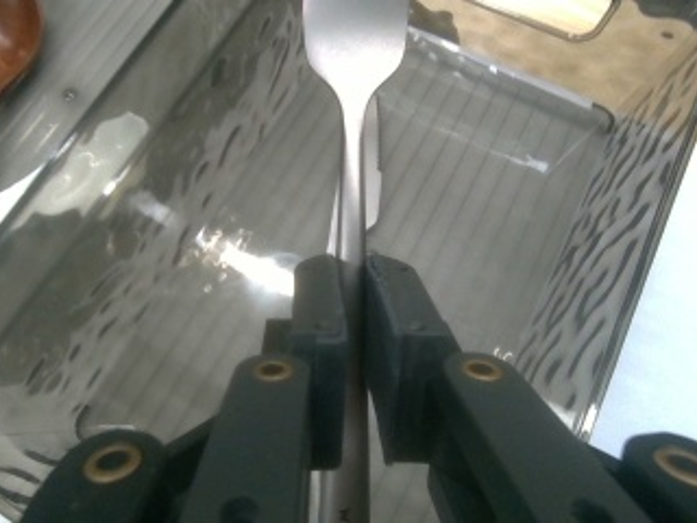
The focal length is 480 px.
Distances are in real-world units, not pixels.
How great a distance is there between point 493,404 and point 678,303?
0.208 m

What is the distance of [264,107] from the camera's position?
21.8cm

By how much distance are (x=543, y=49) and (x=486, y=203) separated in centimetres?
8.1

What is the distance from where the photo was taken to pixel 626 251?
0.526 ft

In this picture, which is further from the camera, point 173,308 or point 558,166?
point 558,166

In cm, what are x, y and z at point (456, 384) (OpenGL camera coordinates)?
(1.5, -1.7, -6.7)

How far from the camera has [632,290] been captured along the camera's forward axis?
0.469ft

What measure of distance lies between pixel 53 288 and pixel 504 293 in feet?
0.587

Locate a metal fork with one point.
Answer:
(349, 42)

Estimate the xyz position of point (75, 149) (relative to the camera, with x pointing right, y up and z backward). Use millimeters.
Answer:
(-88, 36, -144)

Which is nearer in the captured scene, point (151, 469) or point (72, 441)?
point (151, 469)

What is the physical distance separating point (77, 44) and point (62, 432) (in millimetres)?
199

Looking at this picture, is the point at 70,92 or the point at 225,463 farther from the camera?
the point at 70,92

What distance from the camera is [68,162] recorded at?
0.473ft

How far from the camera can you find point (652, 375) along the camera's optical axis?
215mm

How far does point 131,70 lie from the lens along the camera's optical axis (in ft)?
0.505

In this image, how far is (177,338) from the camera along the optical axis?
200 millimetres

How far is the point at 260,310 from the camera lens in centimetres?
20.6
